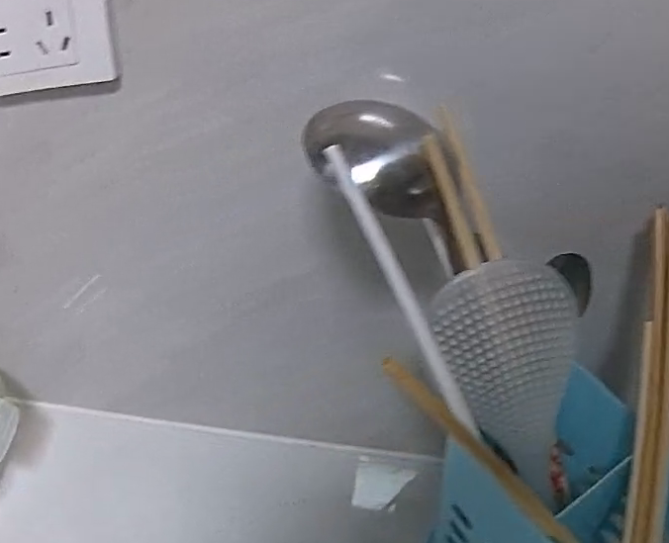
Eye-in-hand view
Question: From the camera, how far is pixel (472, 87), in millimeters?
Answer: 249

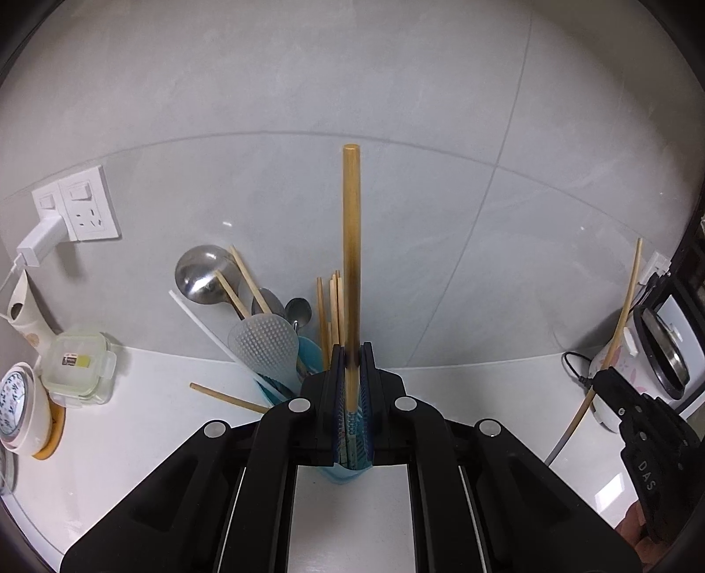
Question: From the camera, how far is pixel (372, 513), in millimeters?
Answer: 264

